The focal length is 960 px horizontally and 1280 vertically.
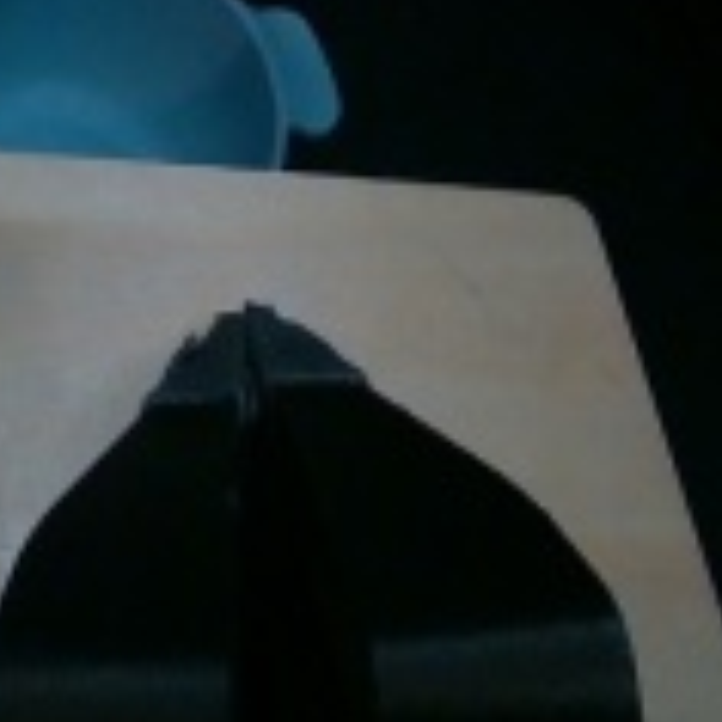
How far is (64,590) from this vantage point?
0.08m

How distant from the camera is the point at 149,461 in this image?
0.318ft

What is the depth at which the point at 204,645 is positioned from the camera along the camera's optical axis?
0.244 feet

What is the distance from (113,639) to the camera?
0.242 ft

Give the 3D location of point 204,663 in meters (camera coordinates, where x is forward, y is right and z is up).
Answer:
(0.073, -0.012, -0.017)

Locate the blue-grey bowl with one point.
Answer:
(58, 64)

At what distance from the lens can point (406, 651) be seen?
7.7cm

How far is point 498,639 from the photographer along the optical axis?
78 millimetres

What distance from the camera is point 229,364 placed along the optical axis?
4.75 inches

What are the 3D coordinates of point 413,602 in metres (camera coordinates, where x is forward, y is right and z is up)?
(0.080, 0.004, -0.014)

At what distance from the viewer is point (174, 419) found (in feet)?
0.34
